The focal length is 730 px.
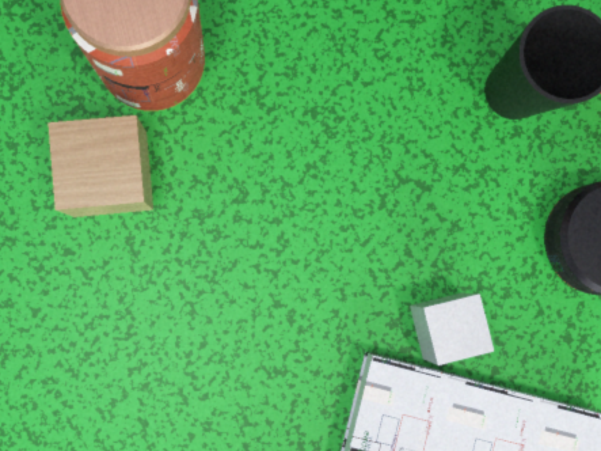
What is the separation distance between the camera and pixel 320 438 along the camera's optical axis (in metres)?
0.54

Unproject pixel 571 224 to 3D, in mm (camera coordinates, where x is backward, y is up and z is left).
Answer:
(-534, 0, -195)

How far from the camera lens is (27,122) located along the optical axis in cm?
53.8

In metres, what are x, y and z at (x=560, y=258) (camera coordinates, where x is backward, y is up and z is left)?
(-0.541, -0.024, -0.190)

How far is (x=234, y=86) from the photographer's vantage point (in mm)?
554

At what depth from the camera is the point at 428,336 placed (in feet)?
1.71

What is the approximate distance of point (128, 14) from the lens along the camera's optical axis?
0.41 m

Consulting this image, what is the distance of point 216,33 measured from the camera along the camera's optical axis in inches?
21.88

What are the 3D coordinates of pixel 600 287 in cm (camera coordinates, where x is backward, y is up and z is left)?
(-53.3, -4.4, -21.5)

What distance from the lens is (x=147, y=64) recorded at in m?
0.43

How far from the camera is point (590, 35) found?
0.50 m

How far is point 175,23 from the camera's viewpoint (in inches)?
16.15
